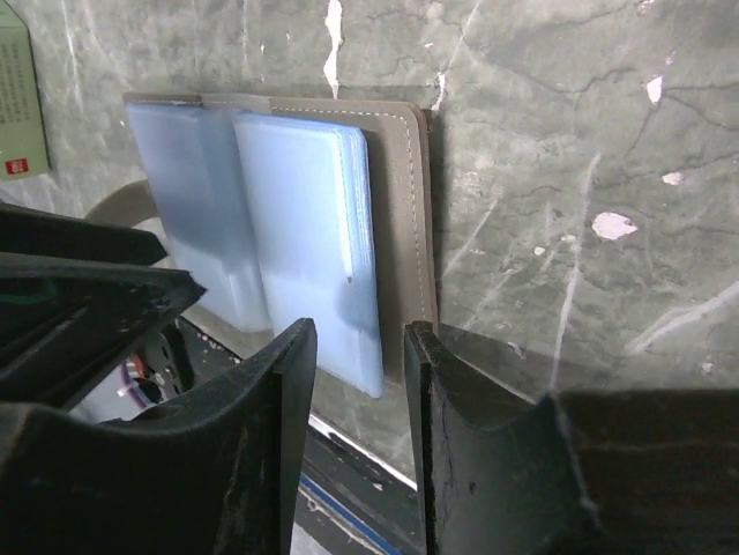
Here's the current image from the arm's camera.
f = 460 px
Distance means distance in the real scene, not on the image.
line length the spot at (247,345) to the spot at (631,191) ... 20.0 centimetres
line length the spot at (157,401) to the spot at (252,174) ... 32.8 centimetres
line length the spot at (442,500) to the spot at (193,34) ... 17.3 centimetres
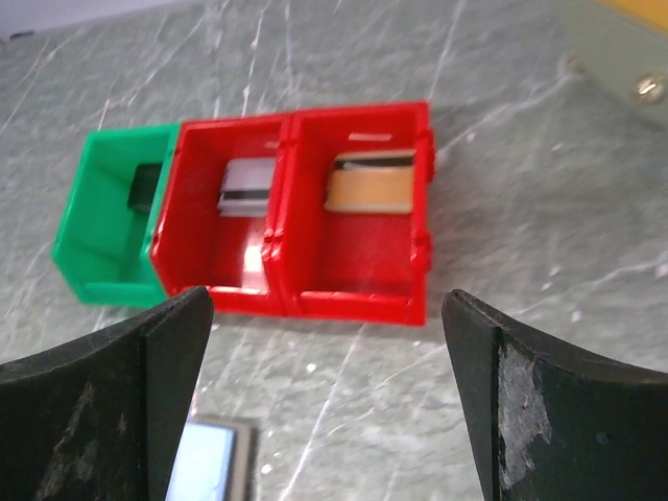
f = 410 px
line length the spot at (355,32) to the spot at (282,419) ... 42.7 centimetres
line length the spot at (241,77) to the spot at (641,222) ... 45.3 centimetres
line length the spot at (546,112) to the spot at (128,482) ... 42.1 centimetres
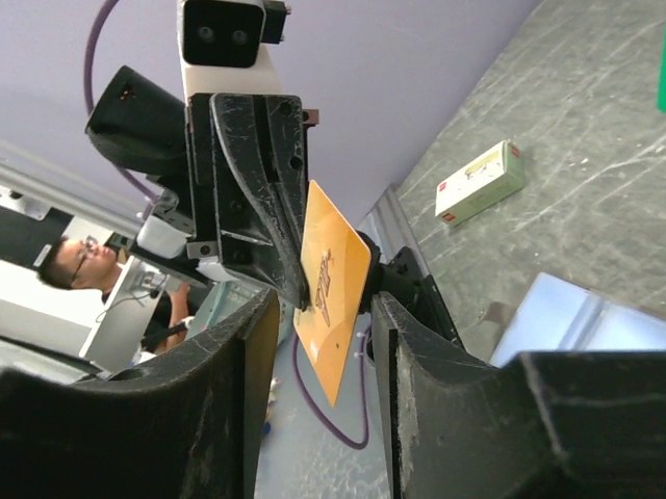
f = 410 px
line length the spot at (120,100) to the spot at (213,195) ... 10.4 centimetres
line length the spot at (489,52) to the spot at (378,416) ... 57.0 centimetres
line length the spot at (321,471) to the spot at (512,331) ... 35.3 centimetres
